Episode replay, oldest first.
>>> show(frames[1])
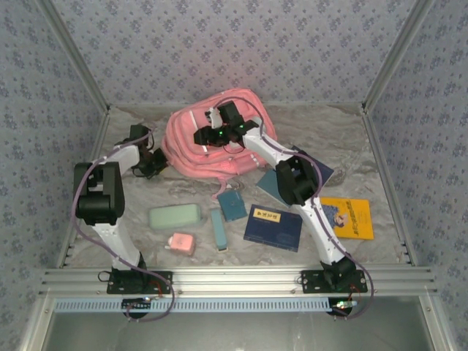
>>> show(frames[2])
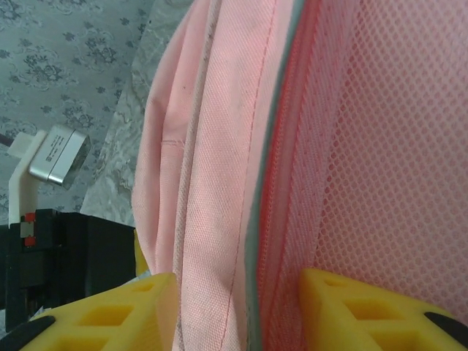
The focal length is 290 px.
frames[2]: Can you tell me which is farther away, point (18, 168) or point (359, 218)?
Looks like point (18, 168).

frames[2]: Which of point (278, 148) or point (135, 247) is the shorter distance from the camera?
Pretty sure it's point (278, 148).

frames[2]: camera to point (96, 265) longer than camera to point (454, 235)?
yes

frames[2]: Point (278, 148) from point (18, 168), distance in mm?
Around 184 millimetres.

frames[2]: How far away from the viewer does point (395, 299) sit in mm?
Close to 68 millimetres.

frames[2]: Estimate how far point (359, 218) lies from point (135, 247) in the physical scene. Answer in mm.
Estimated: 168 millimetres.

